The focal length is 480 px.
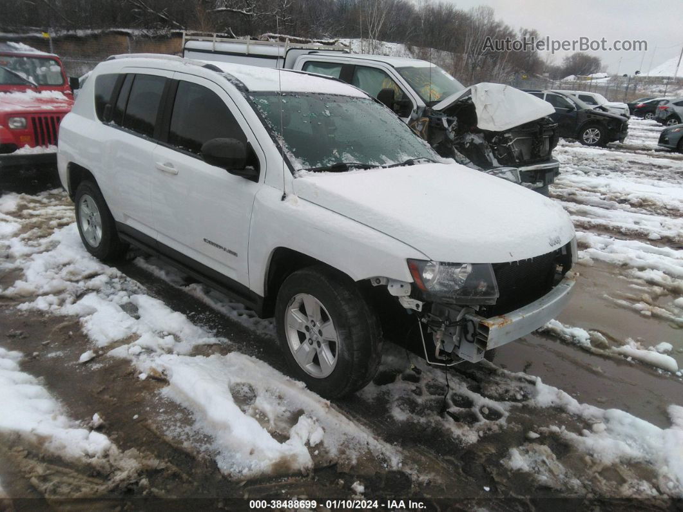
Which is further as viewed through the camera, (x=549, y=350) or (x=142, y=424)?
(x=549, y=350)

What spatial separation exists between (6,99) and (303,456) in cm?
791

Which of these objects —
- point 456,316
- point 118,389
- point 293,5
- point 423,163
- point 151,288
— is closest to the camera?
point 456,316

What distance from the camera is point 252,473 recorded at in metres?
2.47

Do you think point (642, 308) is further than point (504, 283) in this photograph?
Yes

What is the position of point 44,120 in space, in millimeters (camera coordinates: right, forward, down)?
(-4528, 7316, -2074)

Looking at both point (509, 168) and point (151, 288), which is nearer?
point (151, 288)

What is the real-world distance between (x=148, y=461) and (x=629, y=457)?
2.67 m

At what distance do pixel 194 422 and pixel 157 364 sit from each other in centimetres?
67

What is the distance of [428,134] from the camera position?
6.72 metres

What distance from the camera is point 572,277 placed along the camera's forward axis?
130 inches

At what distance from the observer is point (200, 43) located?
1047cm

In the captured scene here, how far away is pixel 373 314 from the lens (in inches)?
110

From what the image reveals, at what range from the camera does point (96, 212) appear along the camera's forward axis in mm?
4887

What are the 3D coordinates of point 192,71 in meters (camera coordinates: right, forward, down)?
(-1.18, 3.79, -1.46)

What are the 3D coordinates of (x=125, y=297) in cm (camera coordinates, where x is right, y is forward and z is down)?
(-194, 431, 37)

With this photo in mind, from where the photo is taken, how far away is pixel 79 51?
99.0 ft

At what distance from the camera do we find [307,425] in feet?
9.21

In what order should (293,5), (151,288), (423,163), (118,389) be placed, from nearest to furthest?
1. (118,389)
2. (423,163)
3. (151,288)
4. (293,5)

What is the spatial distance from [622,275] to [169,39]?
34.4 m

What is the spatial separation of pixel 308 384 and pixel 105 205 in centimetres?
296

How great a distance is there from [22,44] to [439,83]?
25.9 ft

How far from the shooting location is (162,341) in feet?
11.8
